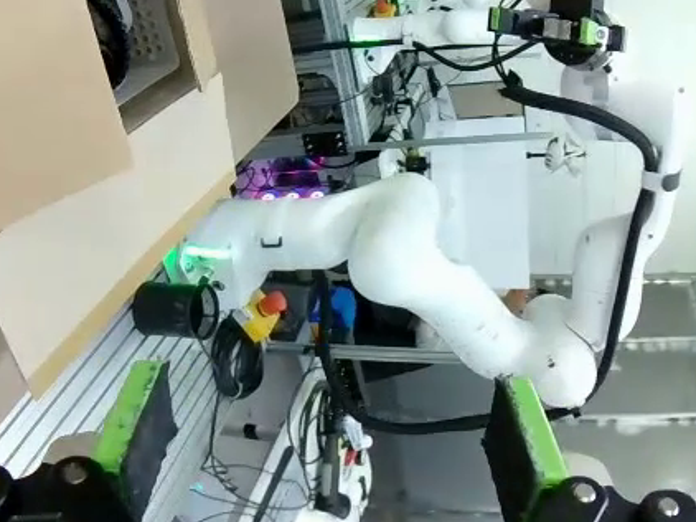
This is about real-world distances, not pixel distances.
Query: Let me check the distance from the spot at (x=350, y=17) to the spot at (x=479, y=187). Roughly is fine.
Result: 0.7 m
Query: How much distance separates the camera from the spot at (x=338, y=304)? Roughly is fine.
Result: 2.2 m
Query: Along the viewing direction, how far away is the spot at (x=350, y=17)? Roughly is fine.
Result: 1.8 m
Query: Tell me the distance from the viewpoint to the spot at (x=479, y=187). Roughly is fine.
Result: 2.0 m
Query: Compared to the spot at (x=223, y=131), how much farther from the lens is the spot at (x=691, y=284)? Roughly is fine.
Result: 3.0 m
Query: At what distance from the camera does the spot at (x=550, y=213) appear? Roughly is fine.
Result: 3.4 m
